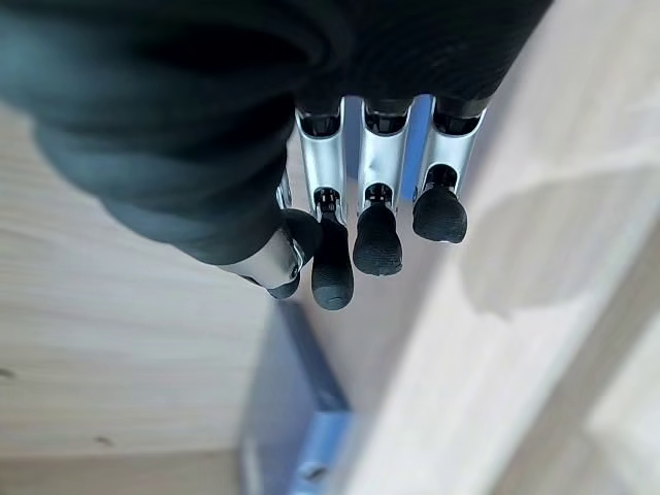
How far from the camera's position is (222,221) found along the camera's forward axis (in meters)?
0.065

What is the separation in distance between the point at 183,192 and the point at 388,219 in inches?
3.50

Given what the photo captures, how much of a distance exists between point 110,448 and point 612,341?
589mm

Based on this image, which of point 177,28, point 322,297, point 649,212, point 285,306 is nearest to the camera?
point 177,28

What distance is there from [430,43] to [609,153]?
0.205m

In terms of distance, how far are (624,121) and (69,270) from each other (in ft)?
1.641

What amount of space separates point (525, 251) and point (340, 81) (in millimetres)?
211

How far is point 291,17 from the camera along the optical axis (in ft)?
0.150

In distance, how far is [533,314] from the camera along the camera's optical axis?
220 millimetres

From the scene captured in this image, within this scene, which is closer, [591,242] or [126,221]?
[126,221]

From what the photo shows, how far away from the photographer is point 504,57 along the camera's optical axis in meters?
0.069

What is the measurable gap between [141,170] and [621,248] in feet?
0.795

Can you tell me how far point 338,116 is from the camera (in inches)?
4.46

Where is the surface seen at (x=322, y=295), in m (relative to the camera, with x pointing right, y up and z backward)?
(0.003, -0.012, -0.119)

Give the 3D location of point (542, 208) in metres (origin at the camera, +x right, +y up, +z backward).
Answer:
(0.155, 0.037, -0.221)

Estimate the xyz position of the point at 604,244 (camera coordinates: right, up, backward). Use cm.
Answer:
(17.1, 1.1, -19.1)

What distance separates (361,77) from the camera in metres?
0.072

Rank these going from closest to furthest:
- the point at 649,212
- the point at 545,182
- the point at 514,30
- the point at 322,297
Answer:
the point at 514,30, the point at 322,297, the point at 649,212, the point at 545,182

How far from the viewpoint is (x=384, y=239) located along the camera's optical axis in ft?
0.389

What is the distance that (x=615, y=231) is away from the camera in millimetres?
187

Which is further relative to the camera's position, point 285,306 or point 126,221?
point 285,306

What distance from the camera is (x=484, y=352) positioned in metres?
0.245

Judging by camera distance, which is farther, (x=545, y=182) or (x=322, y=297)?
(x=545, y=182)
